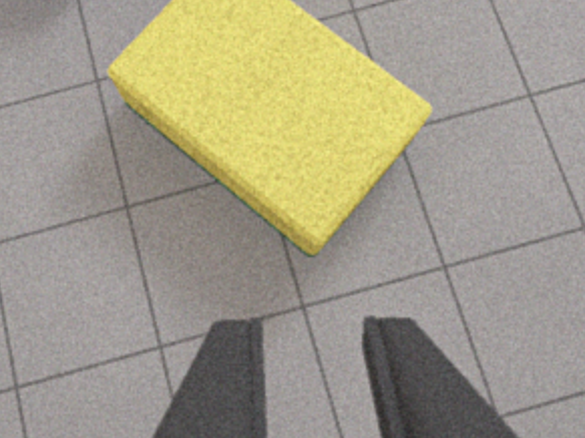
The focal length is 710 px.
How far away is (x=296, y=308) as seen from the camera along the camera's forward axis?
0.239m

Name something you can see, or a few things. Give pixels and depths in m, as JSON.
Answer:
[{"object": "sponge", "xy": [268, 101], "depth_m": 0.219}]

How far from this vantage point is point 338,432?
232mm

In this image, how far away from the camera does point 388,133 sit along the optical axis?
0.716 ft

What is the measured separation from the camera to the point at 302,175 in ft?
0.705

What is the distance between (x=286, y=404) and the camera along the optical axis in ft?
0.765

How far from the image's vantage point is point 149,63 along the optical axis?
0.220 meters

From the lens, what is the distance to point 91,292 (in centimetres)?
23.7
